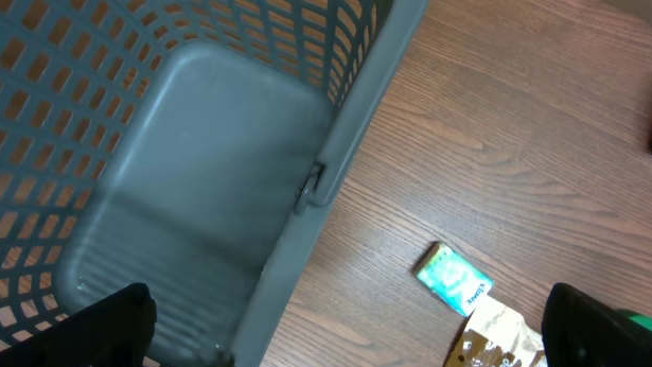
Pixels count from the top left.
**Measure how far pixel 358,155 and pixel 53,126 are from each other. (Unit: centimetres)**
32.2 centimetres.

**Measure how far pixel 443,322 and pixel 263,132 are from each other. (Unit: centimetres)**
32.0 centimetres.

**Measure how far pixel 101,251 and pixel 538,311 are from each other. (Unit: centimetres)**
53.4 centimetres.

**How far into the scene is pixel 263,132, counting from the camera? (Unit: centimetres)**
42.7 centimetres.

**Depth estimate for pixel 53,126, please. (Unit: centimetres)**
32.2 centimetres.

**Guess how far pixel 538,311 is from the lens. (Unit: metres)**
0.412 metres.

